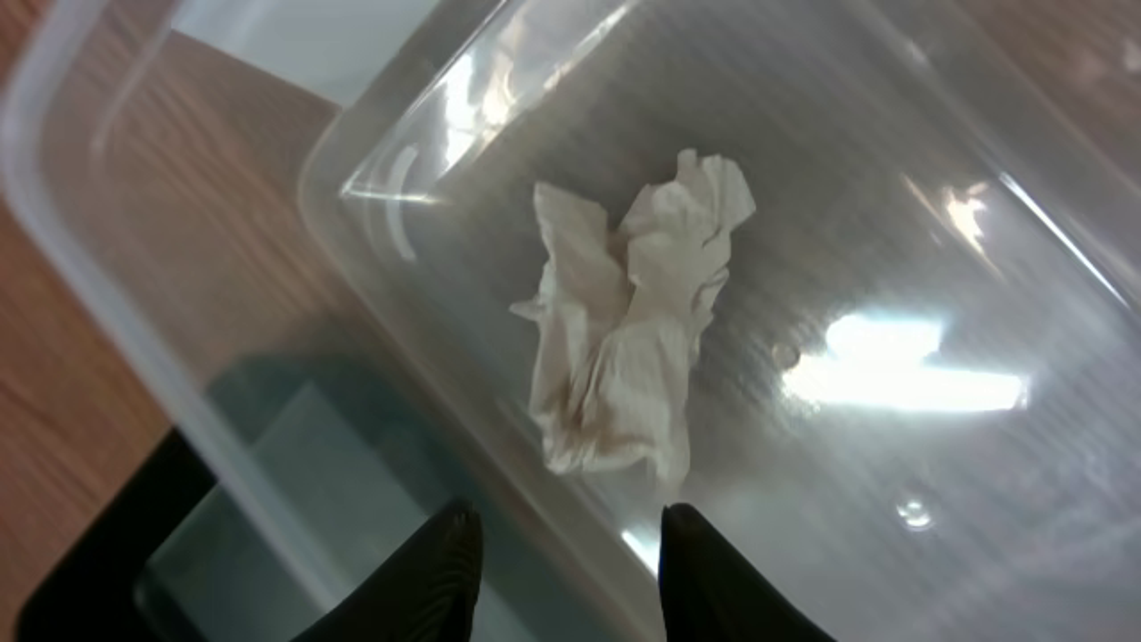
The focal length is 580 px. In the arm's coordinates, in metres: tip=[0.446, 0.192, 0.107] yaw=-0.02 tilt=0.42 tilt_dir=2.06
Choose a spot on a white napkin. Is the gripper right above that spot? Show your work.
White napkin: pixel (612, 421)
Spot straight below the gripper: (606, 450)
Error right in the image ≈ 0.001 m
Error up in the image ≈ 0.007 m
Image right, in the arm's axes = (cos(yaw), sin(yaw)) = (cos(-0.02), sin(-0.02)) = (1.000, -0.020)
Image up, in the arm's axes = (-sin(yaw), cos(yaw)) = (0.020, 1.000)
Move = error right × image right + error up × image up = 0.001 × (1.000, -0.020) + 0.007 × (0.020, 1.000) = (0.001, 0.007) m
New position = tip + move = (0.446, 0.192) + (0.001, 0.007) = (0.447, 0.199) m
Length of the move = √(0.001² + 0.007²) = 0.007 m
Lined up (within 0.02 m)? 0.007 < 0.02, so yes
